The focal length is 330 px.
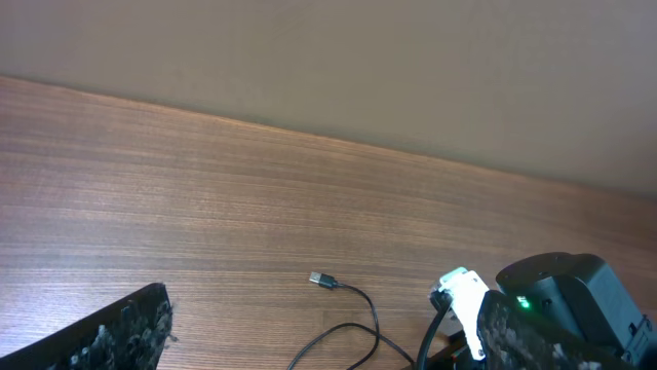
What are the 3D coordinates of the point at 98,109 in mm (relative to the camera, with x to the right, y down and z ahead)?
(-330, -109, 471)

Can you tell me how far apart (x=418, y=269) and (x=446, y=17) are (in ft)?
1.09

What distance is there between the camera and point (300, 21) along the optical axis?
411 millimetres

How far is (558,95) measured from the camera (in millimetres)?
508

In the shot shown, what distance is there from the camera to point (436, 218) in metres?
0.53

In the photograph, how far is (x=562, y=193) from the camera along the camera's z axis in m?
0.65

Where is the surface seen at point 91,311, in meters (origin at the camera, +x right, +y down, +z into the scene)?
(-0.242, 0.128, 0.335)

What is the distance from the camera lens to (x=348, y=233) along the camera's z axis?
469 millimetres

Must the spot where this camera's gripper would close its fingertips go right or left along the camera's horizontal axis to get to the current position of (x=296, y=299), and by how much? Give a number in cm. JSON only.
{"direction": "left", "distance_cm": 3.9}

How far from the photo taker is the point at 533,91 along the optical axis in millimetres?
504

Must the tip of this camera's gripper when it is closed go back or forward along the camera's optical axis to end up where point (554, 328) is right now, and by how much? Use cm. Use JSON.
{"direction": "back", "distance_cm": 2.5}

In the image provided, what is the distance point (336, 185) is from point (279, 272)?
163 millimetres

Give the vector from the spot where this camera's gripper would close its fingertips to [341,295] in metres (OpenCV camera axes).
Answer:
(0.016, 0.104, 0.321)

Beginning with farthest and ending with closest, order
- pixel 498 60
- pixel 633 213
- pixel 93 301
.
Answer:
pixel 633 213
pixel 498 60
pixel 93 301

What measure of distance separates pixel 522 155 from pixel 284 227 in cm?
47.3

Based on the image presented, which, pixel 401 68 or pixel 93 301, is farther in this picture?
pixel 401 68

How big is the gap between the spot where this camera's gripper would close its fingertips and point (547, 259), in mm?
235

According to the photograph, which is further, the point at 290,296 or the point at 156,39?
the point at 156,39

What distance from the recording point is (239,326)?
1.199ft

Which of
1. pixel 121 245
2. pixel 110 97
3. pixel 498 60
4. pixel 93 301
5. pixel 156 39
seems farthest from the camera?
pixel 110 97

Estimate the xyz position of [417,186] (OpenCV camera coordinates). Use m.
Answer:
(0.147, 0.001, 0.556)

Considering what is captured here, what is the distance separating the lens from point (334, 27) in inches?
16.50

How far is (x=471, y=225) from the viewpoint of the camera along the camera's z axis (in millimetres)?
541

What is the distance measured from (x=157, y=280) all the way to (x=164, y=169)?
0.15 meters

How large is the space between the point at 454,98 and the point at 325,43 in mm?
219

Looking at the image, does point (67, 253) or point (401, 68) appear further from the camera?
point (401, 68)

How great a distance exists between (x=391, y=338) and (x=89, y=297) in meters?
0.34
